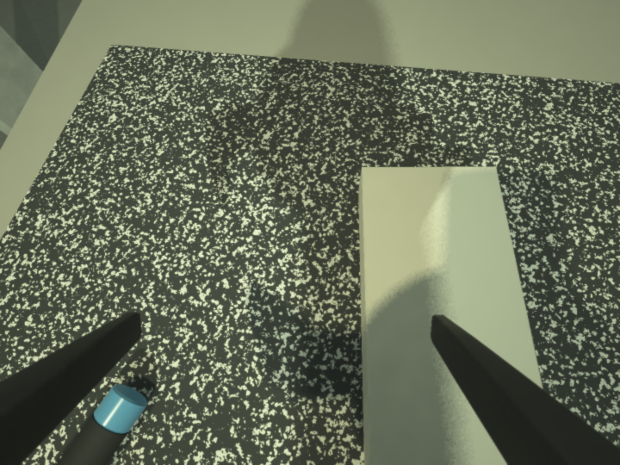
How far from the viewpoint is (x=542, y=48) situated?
0.254 m

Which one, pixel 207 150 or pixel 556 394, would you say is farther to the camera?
pixel 207 150

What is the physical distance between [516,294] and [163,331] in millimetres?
176

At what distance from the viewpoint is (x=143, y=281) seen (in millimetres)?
197

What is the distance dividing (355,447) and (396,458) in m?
0.031

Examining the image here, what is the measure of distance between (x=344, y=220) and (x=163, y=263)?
0.359 feet

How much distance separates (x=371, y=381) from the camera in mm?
144

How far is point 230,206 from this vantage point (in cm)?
21.4

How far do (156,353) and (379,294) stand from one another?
4.72 inches

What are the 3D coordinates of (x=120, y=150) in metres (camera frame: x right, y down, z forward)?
(-0.130, -0.056, 0.236)

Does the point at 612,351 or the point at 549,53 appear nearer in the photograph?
the point at 612,351

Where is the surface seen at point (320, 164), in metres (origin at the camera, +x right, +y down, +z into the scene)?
(0.007, -0.044, 0.222)

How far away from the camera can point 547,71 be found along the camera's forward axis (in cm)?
24.5

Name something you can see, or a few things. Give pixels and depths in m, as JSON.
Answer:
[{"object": "box", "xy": [422, 275], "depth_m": 0.161}]

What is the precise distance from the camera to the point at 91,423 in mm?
153

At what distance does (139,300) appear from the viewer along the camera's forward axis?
0.633 feet

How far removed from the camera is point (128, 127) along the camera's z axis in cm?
24.4

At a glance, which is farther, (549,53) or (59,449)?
(549,53)
